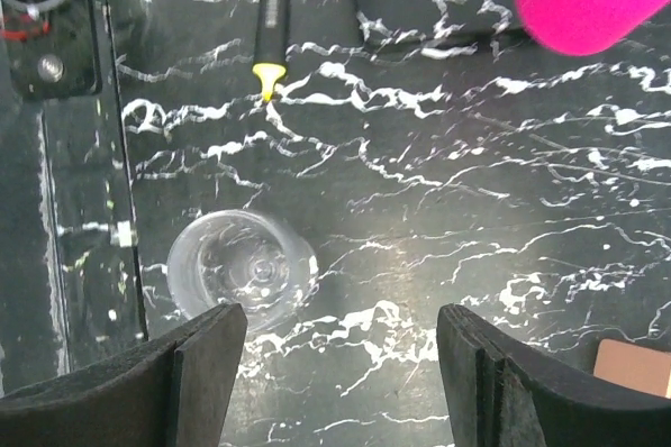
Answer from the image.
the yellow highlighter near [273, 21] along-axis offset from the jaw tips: 12 in
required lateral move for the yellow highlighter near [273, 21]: left
